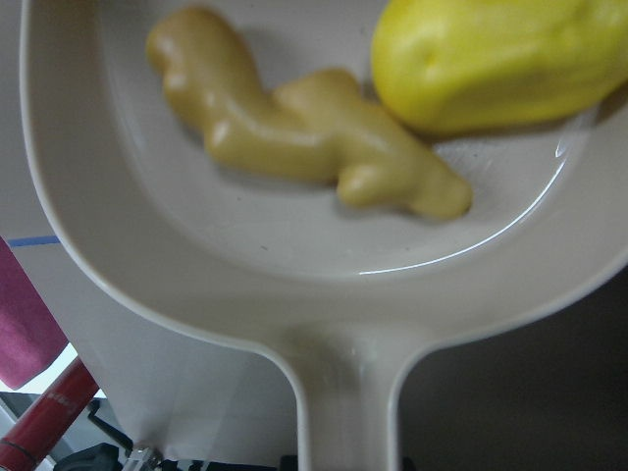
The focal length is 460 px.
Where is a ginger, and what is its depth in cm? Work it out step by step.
Location: (312, 130)
Edges: (147, 56), (470, 201)
Apparent size = √((470 − 147)² + (201 − 56)²) = 354 px
Physical size ≈ 13.7 cm
Depth = focal length × physical size ÷ apparent size = 460 × 13.7 ÷ 354 = 17.8 cm
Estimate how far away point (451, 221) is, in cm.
18.5
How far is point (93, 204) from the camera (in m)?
0.174
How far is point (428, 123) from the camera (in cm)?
16.3
